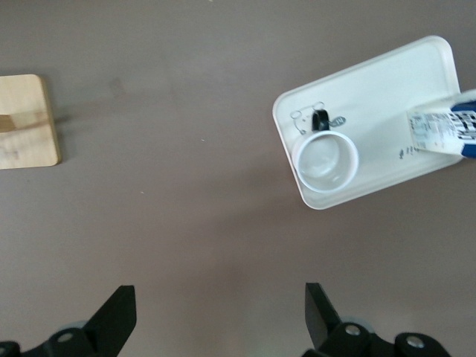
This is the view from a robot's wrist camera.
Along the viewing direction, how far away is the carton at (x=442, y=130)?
434 millimetres
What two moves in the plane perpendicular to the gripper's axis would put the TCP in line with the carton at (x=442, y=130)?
318 millimetres to the right, 116 millimetres up
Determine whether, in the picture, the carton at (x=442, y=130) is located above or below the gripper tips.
above
